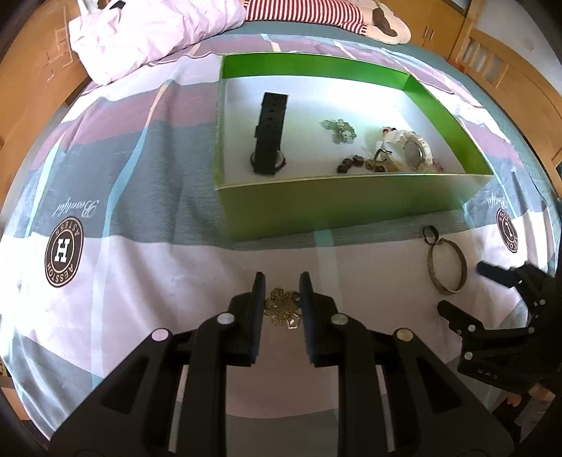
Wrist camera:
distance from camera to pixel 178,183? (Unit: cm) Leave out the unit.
18.8
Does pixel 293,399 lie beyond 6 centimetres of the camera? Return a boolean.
true
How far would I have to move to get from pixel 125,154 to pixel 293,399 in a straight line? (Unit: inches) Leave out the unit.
11.9
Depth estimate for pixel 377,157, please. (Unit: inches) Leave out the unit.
8.5
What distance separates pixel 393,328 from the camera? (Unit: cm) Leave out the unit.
14.4
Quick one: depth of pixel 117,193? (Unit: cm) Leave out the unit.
17.8
